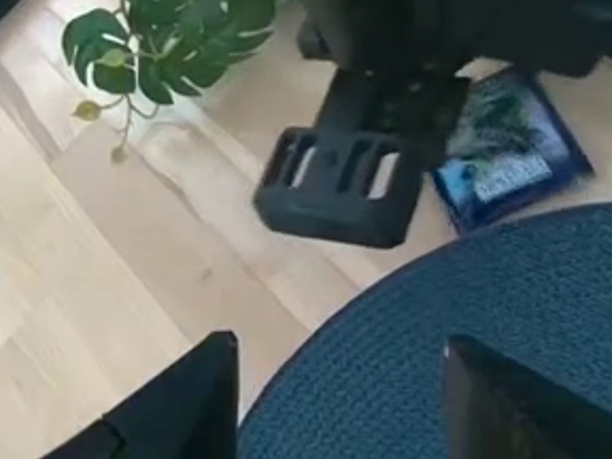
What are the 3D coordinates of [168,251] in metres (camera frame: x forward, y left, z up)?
(0.379, 0.076, -0.013)

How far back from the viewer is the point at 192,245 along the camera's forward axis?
37.5 cm

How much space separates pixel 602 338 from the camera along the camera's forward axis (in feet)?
0.91

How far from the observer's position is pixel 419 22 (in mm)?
233

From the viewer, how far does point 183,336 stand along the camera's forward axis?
1.156 ft

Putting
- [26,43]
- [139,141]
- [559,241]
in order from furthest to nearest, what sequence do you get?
1. [26,43]
2. [139,141]
3. [559,241]

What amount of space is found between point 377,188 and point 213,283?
0.16 metres

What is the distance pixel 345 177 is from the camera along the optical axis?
22.9 cm

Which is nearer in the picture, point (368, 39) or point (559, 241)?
point (368, 39)

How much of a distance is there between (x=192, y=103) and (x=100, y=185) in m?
0.08

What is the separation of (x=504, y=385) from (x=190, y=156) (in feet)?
1.10

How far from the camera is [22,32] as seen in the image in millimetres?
518

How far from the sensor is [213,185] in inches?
15.23

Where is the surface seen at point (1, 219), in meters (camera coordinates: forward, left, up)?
(0.440, 0.199, 0.006)

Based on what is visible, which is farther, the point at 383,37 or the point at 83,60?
the point at 83,60

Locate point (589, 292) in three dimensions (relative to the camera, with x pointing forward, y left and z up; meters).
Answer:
(0.288, -0.117, -0.026)

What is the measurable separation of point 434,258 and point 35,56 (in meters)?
0.34

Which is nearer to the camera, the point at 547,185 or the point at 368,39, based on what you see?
the point at 368,39

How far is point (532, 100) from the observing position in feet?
1.09

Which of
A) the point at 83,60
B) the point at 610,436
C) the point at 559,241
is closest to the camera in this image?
the point at 610,436

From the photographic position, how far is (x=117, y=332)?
0.37 metres

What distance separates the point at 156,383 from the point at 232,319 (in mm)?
263

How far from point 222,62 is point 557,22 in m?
0.22
